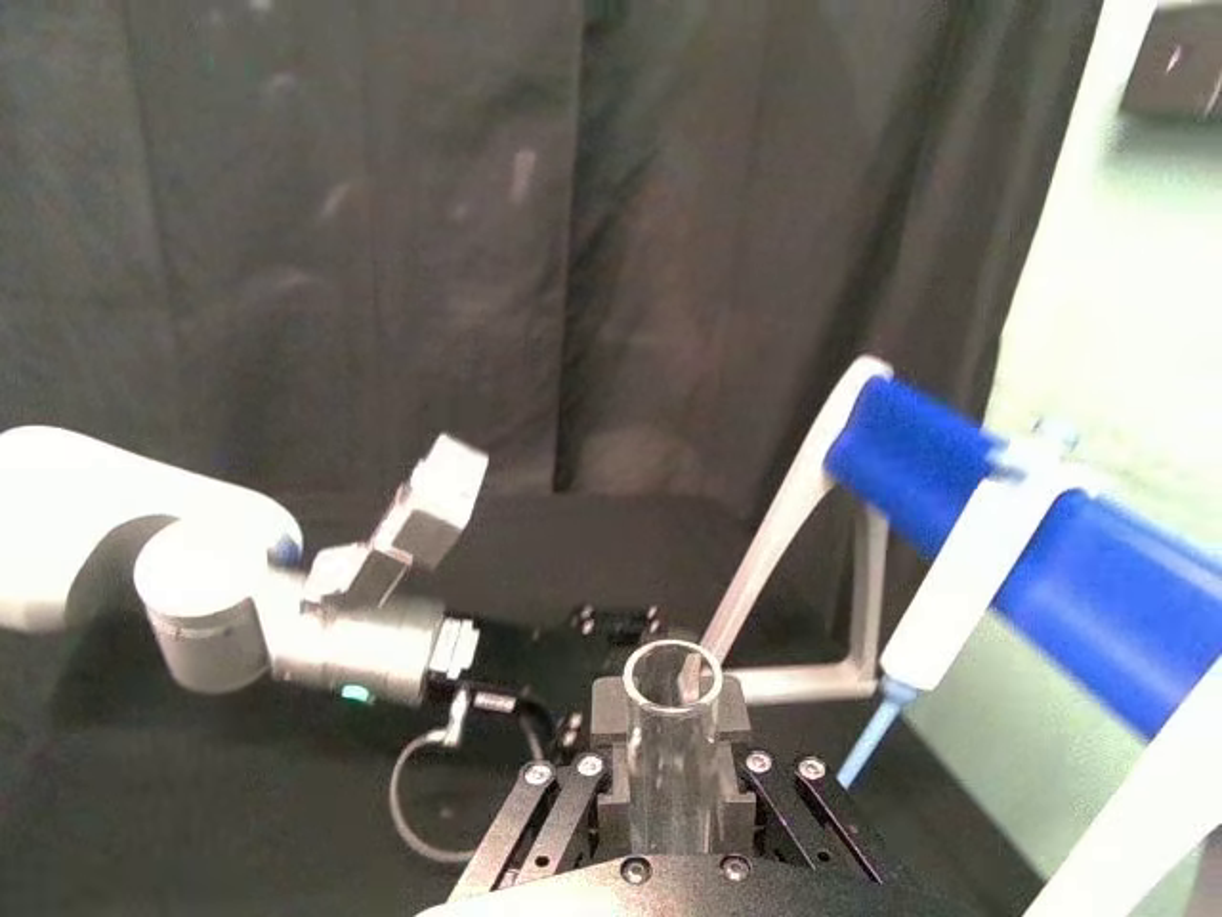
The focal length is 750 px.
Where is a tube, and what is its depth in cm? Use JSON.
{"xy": [673, 677], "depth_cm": 16.9}
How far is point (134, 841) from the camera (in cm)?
40.7
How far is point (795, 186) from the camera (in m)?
0.766
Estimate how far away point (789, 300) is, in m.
0.821
